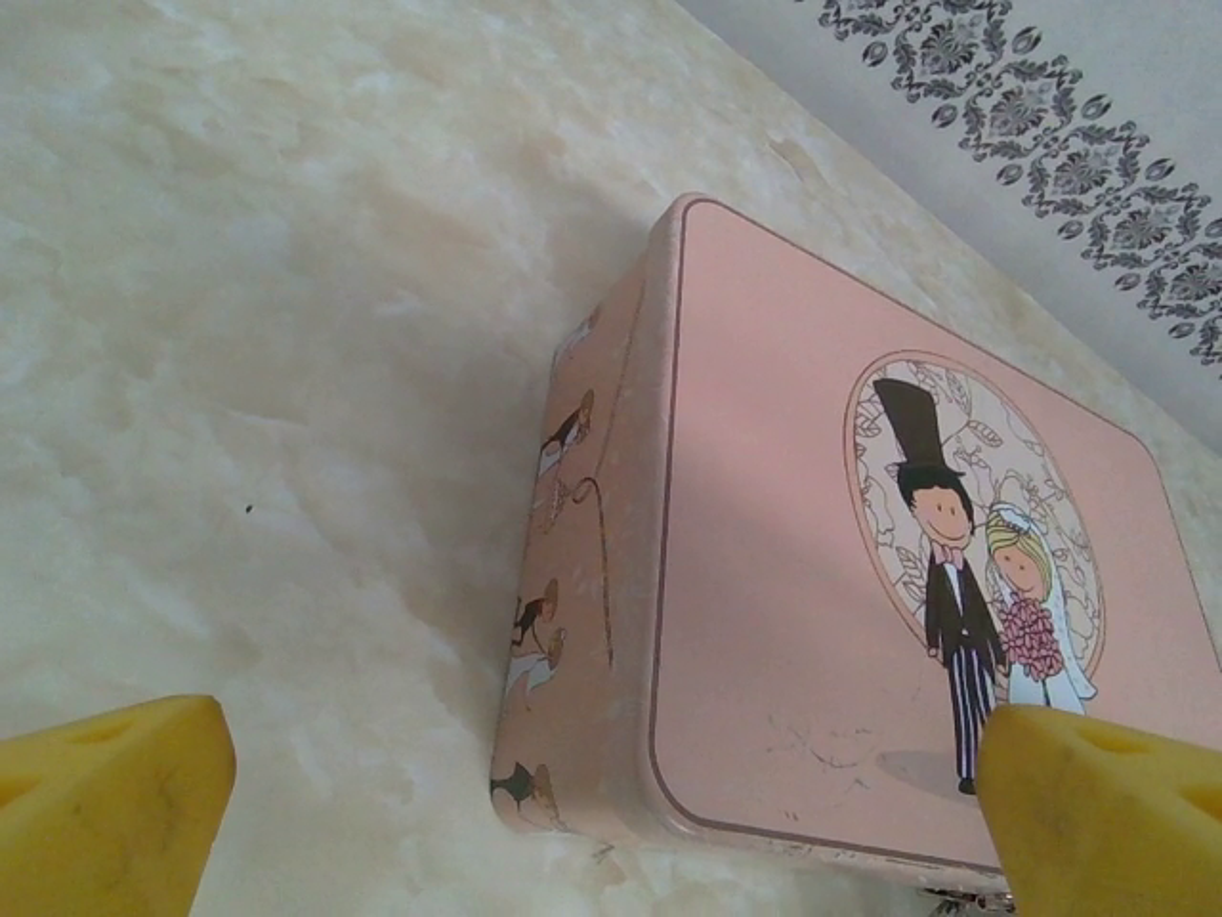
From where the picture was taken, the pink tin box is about 7.4 inches away.
